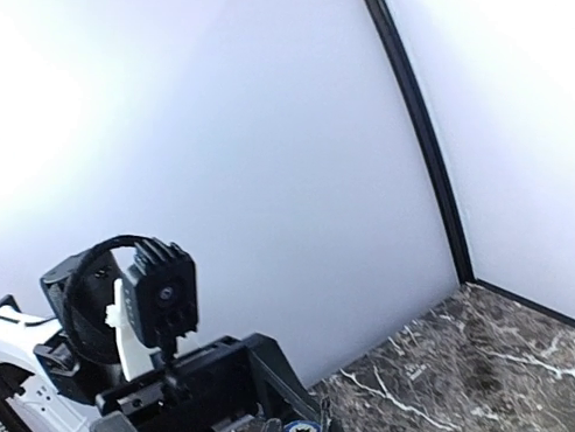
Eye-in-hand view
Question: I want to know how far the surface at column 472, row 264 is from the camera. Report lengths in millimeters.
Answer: roughly 844 mm

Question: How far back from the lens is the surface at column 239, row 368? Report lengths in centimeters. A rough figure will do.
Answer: roughly 23 cm

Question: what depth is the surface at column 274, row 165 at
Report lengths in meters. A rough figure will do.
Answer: roughly 0.71 m

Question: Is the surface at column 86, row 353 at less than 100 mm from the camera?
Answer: no

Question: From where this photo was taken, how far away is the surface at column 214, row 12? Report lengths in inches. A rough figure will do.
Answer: roughly 25 in

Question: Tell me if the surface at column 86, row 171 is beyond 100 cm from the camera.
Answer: no

